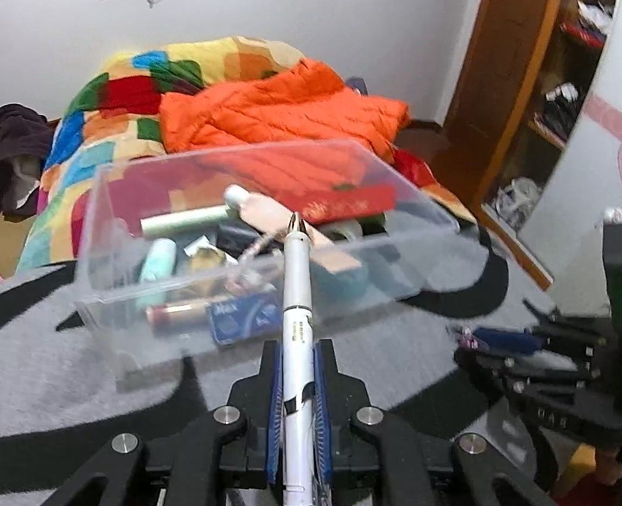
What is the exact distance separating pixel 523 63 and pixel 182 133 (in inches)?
82.01

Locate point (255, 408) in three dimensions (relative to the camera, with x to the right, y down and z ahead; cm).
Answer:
(-1.5, 4.1, 8.0)

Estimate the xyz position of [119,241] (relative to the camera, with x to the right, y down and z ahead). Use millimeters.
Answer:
(-171, -12, 263)

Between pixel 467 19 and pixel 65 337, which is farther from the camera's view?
pixel 467 19

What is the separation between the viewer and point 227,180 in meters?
0.30

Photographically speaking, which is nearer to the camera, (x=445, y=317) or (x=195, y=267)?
(x=195, y=267)

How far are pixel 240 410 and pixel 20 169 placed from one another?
949 millimetres

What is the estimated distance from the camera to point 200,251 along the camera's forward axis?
0.25m

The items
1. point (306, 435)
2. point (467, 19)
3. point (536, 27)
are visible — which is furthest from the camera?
point (467, 19)

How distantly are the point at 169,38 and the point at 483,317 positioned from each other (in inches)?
67.88

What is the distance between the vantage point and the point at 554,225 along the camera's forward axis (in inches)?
45.79

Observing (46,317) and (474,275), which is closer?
(46,317)

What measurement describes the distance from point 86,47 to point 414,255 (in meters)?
1.73

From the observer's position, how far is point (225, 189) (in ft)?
1.01

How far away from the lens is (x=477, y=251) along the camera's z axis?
1.126ft

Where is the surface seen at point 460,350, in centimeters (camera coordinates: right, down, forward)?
(11.2, 7.1, 22.3)

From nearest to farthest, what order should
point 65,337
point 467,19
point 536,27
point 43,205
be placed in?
point 65,337
point 43,205
point 536,27
point 467,19

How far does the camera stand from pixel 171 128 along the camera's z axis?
1.925 feet

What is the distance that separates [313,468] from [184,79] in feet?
2.92

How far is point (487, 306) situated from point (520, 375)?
0.406 feet

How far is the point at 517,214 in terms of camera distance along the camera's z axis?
137.8 cm

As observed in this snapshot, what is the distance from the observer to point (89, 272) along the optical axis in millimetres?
150

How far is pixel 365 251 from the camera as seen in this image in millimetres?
207
